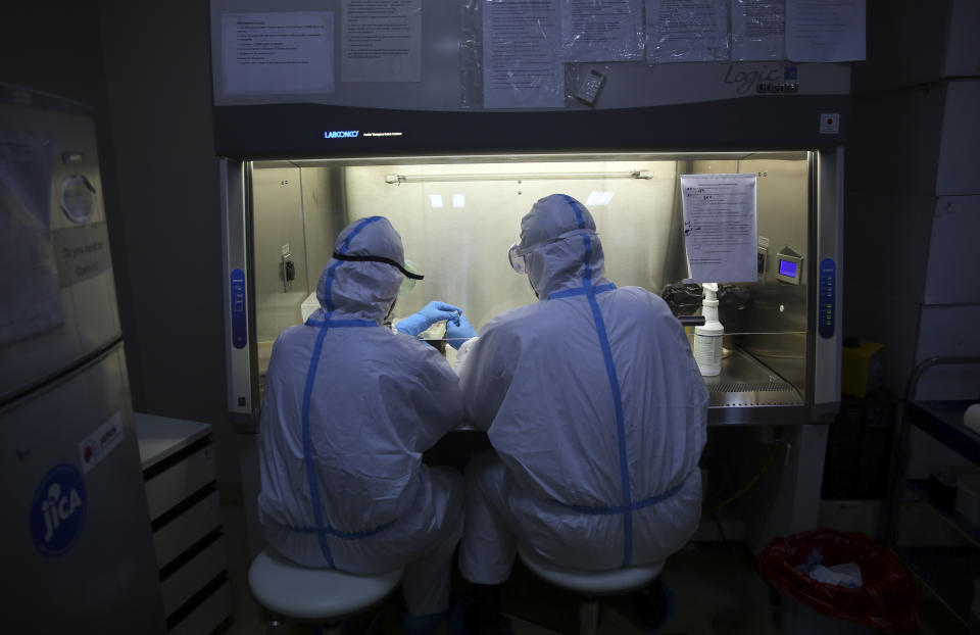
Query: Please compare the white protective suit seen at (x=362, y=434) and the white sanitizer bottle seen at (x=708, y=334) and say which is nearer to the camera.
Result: The white protective suit sits closer.
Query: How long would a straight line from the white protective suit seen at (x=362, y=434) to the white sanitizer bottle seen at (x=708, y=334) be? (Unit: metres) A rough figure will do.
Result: Just about 1.1m.
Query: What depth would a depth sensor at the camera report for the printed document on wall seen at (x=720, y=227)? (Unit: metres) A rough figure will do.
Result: The printed document on wall seen at (x=720, y=227) sits about 2.5m away.
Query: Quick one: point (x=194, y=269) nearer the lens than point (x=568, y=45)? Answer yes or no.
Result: No.
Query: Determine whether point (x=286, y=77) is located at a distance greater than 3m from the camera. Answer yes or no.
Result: No.
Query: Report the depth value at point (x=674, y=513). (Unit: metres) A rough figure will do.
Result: The depth is 2.1m.
